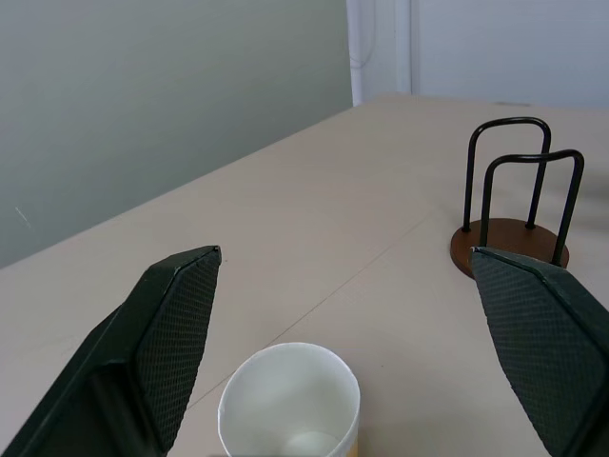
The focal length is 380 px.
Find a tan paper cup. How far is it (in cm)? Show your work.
Position in the image: (290, 402)
Edge pixels: (221, 399), (359, 399)
Span in the image = 359 − 221 = 138 px
Actual span ≈ 7.7 cm
Depth = focal length × actual span / span in the image = 380 × 7.7 / 138 = 21.2 cm
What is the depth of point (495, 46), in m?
0.839
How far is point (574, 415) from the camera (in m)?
0.064
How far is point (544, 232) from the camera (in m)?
0.374
